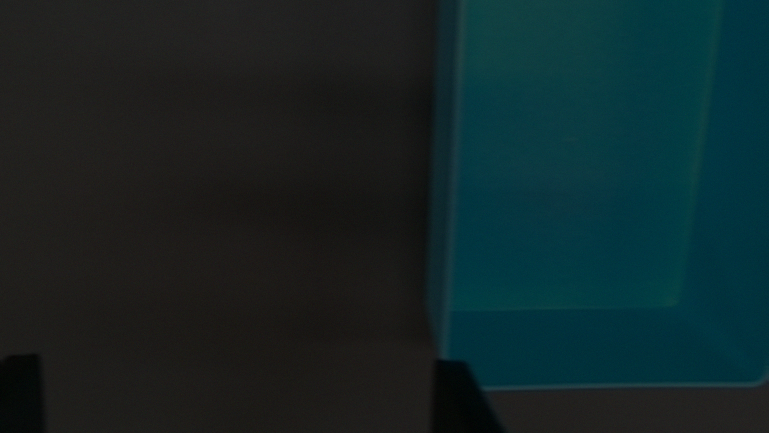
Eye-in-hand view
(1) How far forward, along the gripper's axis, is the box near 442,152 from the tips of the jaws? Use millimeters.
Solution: 323
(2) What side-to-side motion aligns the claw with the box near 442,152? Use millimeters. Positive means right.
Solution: +127
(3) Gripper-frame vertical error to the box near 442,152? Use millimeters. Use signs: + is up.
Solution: +10
